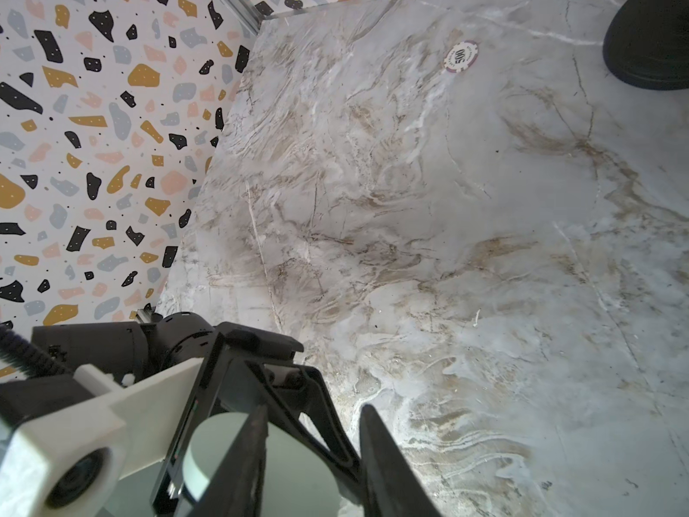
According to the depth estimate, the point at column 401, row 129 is 16.7 inches from the camera.
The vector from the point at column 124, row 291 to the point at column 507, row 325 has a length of 30.5 inches.
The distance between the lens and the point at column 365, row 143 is 17.7 inches.
